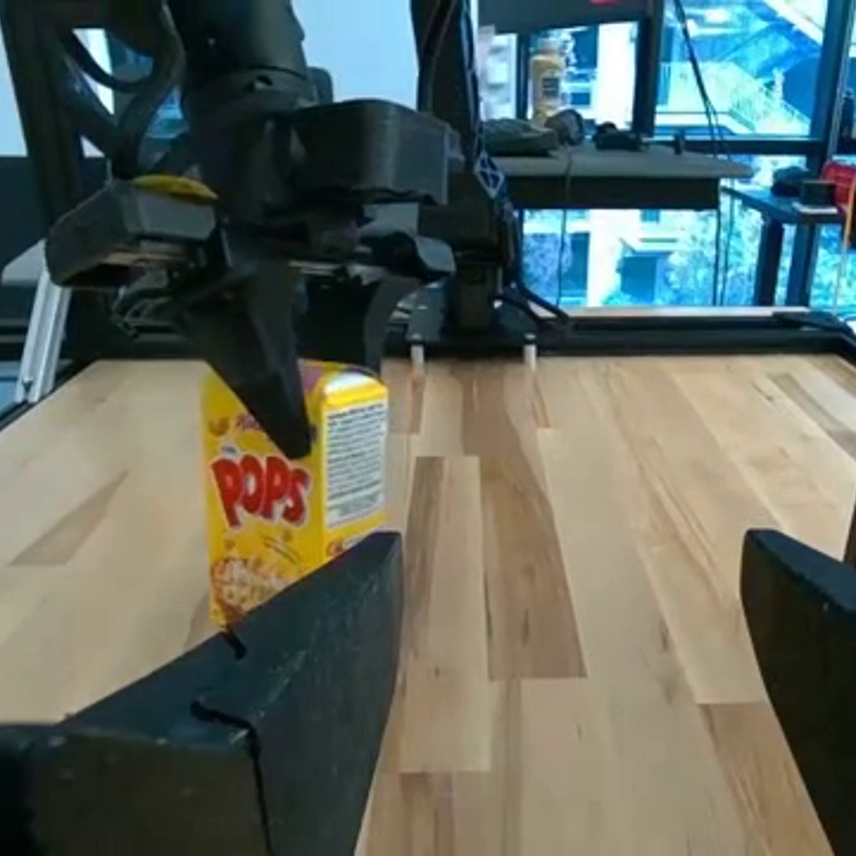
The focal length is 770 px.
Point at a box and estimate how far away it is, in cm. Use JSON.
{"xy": [296, 510], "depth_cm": 31.4}
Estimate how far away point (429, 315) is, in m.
0.78
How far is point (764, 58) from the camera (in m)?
3.58
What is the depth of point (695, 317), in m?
0.84
